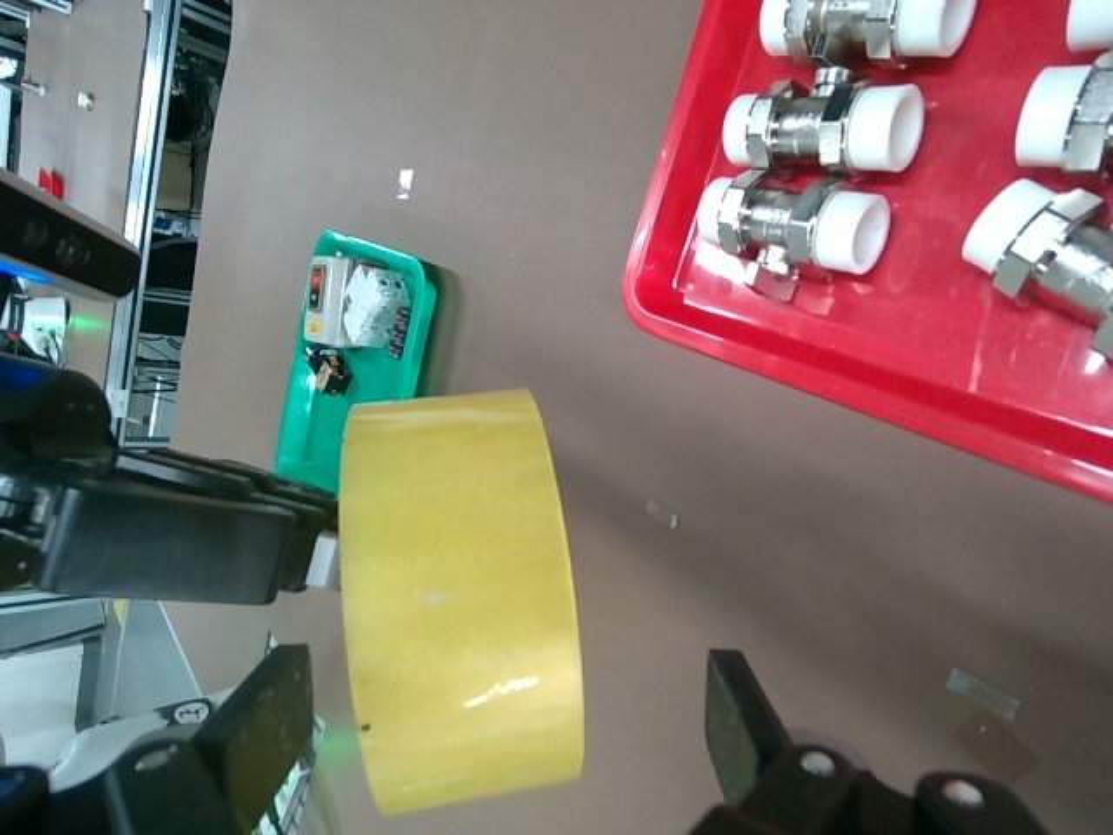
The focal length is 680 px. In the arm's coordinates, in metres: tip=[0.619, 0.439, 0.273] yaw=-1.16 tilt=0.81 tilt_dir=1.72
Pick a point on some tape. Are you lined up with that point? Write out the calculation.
Tape: at (461, 594)
Going straight down, the gripper lands at: (549, 655)
Error right in the picture ≈ -0.015 m
Error up in the picture ≈ 0.015 m
Picture right, in the arm's axes = (cos(yaw), sin(yaw)) = (cos(-1.16), sin(-1.16)) = (0.399, -0.917)
Picture up, in the arm's axes = (-sin(yaw), cos(yaw)) = (0.917, 0.399)
Move = error right * picture right + error up * picture up = -0.015 * (0.399, -0.917) + 0.015 * (0.917, 0.399) = (0.008, 0.020) m
Target = tip + move = (0.619, 0.439) + (0.008, 0.020) = (0.627, 0.459) m
Length of the move = sqrt(0.008^2 + 0.020^2) = 0.022 m
Lined up (within 0.02 m)? 0.022 >= 0.02, so no
